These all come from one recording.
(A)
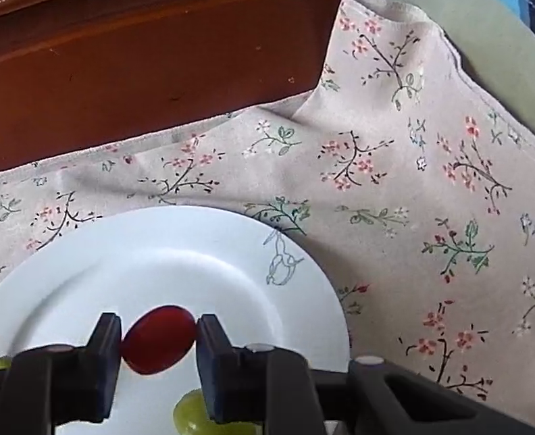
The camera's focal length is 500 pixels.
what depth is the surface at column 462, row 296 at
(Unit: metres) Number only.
0.254
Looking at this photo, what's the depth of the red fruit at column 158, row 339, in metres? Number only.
0.135
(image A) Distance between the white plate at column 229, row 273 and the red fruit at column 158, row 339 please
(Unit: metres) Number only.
0.140
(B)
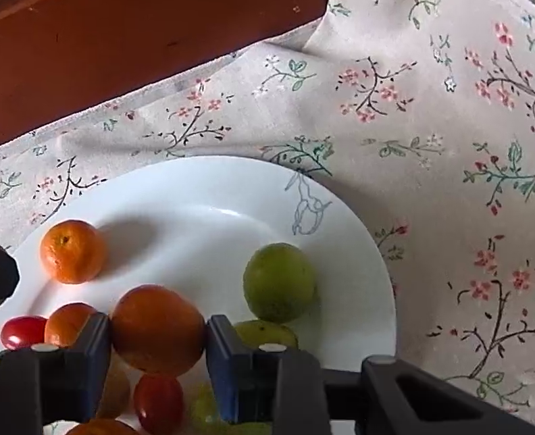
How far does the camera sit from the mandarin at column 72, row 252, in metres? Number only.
0.229
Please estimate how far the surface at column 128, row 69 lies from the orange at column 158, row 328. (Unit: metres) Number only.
0.240
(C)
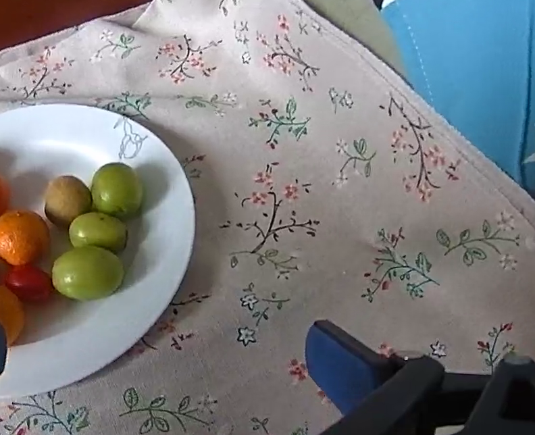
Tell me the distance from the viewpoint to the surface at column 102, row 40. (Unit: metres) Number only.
0.373
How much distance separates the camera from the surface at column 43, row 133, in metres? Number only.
0.312
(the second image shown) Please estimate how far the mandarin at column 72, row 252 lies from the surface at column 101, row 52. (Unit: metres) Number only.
0.149
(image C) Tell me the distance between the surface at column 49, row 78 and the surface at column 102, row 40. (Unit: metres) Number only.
0.054
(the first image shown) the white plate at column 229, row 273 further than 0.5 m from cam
No
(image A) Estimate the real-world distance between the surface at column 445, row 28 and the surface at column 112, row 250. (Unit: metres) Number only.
0.240
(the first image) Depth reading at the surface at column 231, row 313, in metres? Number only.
0.258
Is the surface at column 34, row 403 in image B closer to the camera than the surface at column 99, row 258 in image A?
Yes
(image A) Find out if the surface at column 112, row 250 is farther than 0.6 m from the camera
No
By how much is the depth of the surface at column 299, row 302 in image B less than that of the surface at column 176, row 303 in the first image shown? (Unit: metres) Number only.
0.072
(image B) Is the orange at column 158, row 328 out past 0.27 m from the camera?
No
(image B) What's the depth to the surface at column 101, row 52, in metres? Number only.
0.306
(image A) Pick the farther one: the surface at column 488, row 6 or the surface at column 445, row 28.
surface at column 445, row 28
